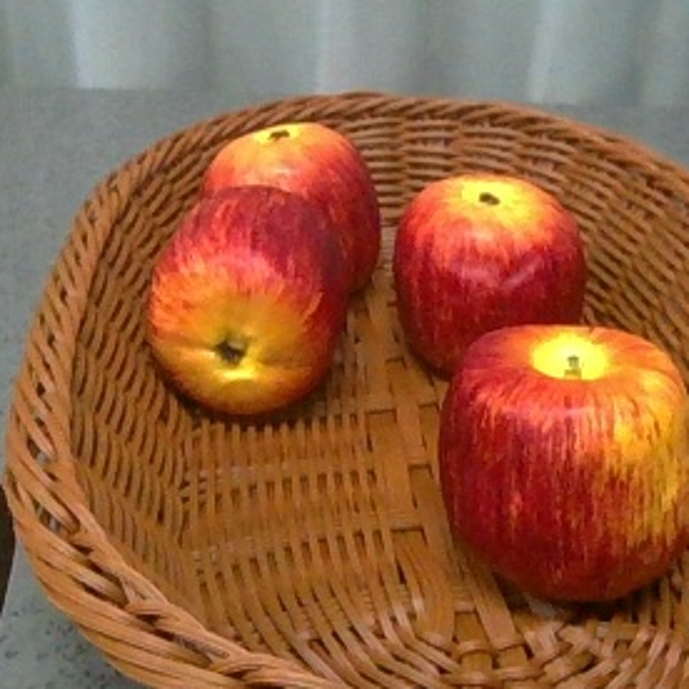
> What's the actual width across the yellow-streaked apple at (250,295), in millimetres? No need to be exact. Answer in JSON.
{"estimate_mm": 64}
> How far does the camera sit from the yellow-streaked apple at (250,295), in millimetres? No need to be exact. Answer in JSON.
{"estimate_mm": 306}
> Determine whether the red apple at (570,483) or the apple basket is closer to the camera. Answer in JSON.
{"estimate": "red apple"}
> Estimate how far the red apple at (570,483) lies from the apple basket at (265,570) in the physical scene. (in millimetres) No need to be exact. Answer in JSON.
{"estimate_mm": 91}
